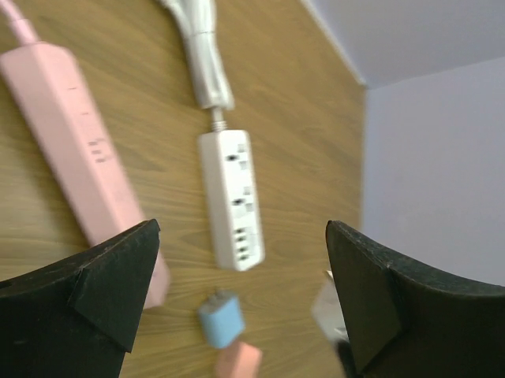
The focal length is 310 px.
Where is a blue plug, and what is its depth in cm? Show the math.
Location: (219, 314)
Edge pixels: (214, 294), (229, 344)
Span in pixels = √((229 − 214)² + (344 − 294)²) = 52 px
True span ≈ 5.5 cm
Depth = focal length × true span / span in pixels = 310 × 5.5 / 52 = 32.8 cm
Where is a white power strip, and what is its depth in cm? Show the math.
Location: (225, 150)
Edge pixels: (222, 130), (242, 270)
Span in pixels = √((242 − 222)² + (270 − 130)²) = 141 px
True span ≈ 15.4 cm
Depth = focal length × true span / span in pixels = 310 × 15.4 / 141 = 33.9 cm
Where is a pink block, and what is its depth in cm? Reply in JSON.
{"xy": [239, 360], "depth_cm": 33.6}
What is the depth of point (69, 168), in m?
0.204
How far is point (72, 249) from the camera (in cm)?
23.4
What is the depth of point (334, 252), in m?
0.141
